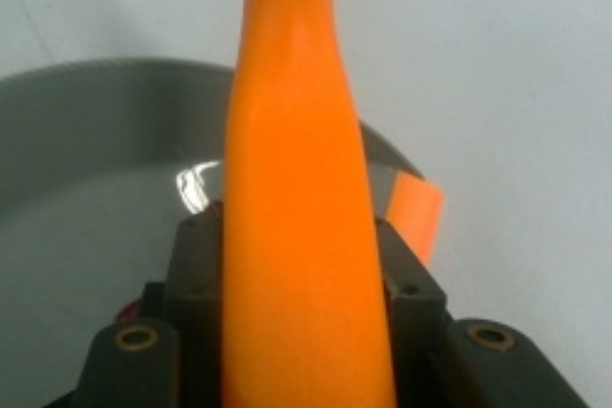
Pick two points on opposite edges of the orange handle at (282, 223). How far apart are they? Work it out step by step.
True size ≈ 2.2 cm
Edges: (224, 223), (372, 223)
Size in pixels = 372 - 224 = 148 px
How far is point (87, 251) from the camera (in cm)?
17.2
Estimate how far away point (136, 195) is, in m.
0.180
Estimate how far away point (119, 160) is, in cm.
17.9
